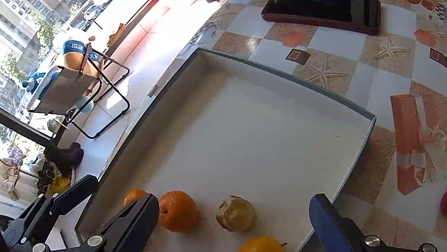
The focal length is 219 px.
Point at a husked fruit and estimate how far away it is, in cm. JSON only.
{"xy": [235, 213], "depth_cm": 16.0}
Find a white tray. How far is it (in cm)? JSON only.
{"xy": [260, 122], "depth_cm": 21.0}
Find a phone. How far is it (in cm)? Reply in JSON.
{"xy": [322, 9], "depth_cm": 23.3}
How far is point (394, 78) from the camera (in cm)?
17.0
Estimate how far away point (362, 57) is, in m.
0.194
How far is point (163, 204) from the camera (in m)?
0.177
